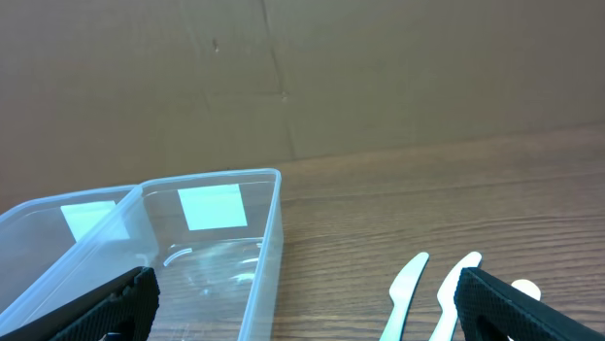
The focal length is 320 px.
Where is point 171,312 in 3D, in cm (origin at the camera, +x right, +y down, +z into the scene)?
(-14.0, 15.1, 33.5)

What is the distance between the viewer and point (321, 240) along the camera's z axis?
1.323 feet

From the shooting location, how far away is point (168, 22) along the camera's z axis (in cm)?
54.5

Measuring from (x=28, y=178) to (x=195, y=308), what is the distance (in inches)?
26.91

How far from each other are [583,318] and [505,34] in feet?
1.419

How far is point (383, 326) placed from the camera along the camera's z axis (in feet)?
0.919

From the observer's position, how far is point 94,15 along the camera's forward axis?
0.550 m

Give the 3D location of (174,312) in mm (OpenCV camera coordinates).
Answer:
(-137, 151, 334)

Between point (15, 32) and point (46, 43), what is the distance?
0.056m

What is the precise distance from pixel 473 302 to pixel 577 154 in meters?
0.544

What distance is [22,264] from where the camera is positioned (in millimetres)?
422

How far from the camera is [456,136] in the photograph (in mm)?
592

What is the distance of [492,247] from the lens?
34.1 cm

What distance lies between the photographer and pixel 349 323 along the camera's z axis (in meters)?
0.290

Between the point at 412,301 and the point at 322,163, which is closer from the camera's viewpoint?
the point at 412,301

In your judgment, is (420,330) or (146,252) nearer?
(420,330)

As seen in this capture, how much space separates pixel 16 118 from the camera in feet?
2.179

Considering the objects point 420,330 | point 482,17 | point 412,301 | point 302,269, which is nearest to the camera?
point 420,330

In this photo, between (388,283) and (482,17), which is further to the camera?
(482,17)

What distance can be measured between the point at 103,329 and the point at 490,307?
92mm

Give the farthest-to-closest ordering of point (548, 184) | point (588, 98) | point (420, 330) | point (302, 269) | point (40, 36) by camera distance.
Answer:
point (40, 36) → point (588, 98) → point (548, 184) → point (302, 269) → point (420, 330)

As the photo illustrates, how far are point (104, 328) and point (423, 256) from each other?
13.03 inches

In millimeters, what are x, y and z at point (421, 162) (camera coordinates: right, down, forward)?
(205, -13, 541)
